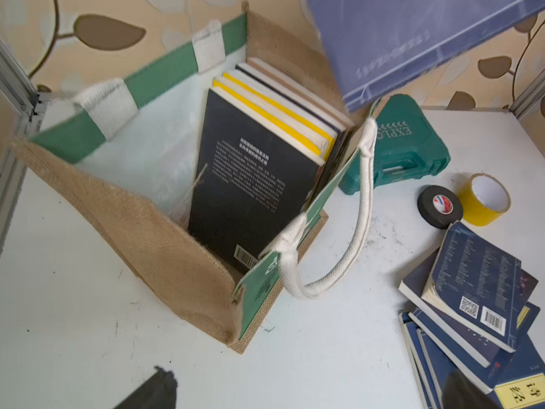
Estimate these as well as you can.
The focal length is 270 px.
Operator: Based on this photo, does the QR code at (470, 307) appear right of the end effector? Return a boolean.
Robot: true
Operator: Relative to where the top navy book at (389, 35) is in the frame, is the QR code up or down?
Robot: down
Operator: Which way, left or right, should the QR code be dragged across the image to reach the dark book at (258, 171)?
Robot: left
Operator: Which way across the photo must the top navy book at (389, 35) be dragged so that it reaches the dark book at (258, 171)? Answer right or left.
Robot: left
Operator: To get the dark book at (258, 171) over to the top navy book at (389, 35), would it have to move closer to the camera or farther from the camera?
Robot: closer
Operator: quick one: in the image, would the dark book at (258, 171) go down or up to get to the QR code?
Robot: down
